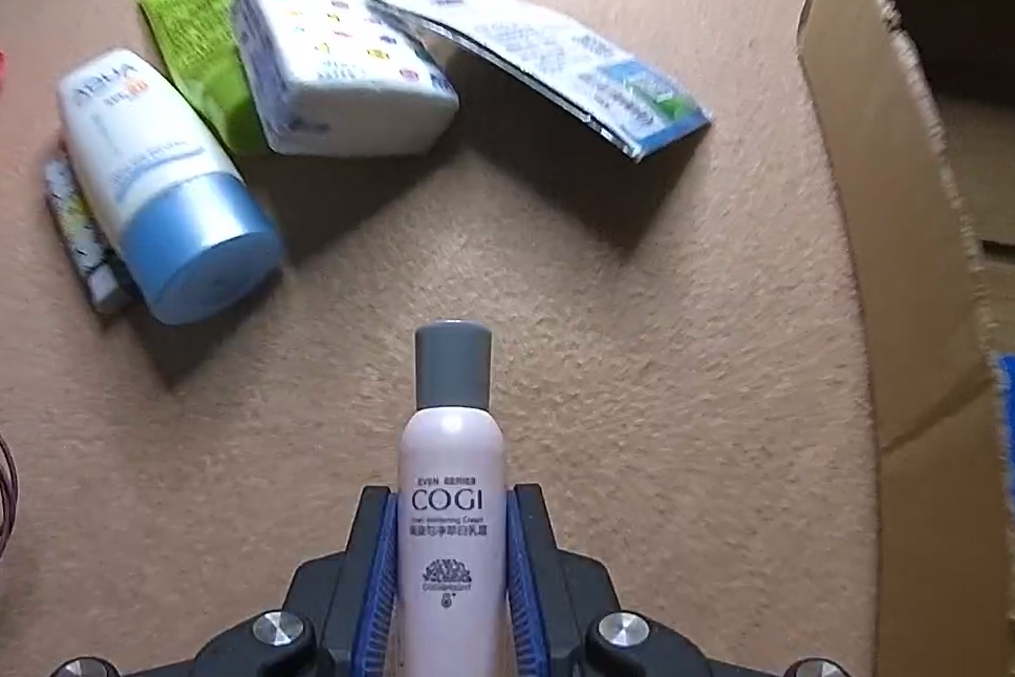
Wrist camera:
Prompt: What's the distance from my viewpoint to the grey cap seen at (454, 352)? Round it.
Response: Depth: 0.12 m.

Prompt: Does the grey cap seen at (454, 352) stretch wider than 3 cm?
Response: No

